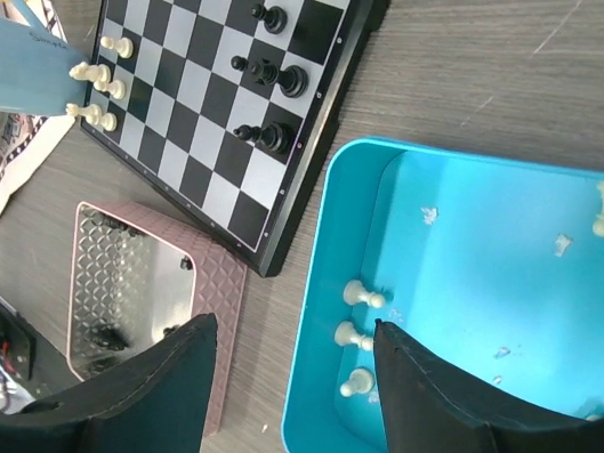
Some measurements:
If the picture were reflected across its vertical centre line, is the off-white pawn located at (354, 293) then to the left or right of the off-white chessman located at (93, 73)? left
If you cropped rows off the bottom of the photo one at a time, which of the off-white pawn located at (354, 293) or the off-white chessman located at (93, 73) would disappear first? the off-white pawn
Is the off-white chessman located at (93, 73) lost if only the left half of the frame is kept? no
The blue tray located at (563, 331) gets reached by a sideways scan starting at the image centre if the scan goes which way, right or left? right
